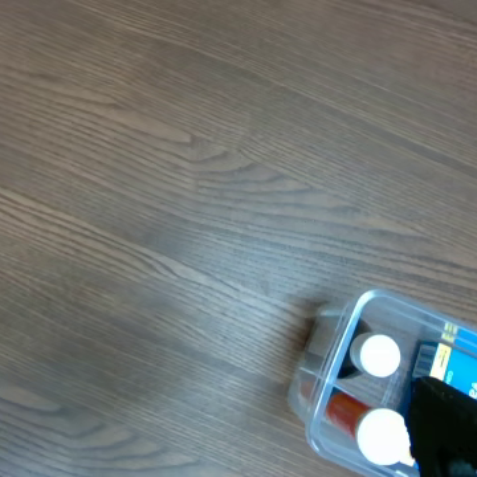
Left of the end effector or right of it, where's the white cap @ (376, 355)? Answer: Right, as far as I can tell.
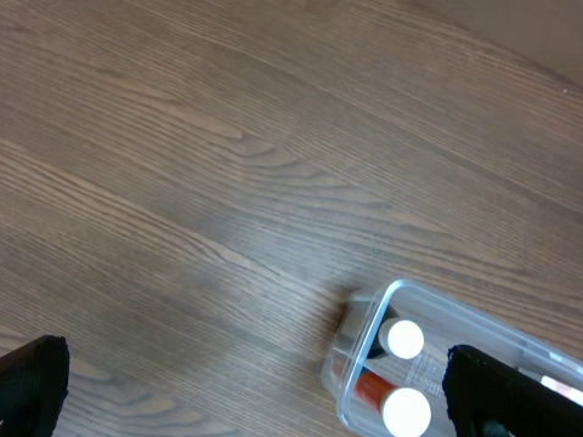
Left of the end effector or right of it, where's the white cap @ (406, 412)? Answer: Right, as far as I can tell.
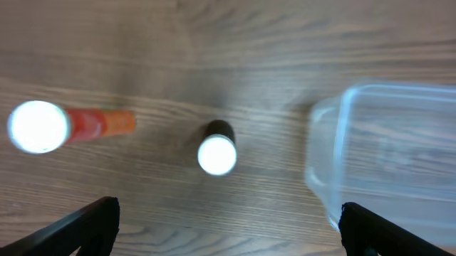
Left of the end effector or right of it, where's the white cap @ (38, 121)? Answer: Left, as far as I can tell.
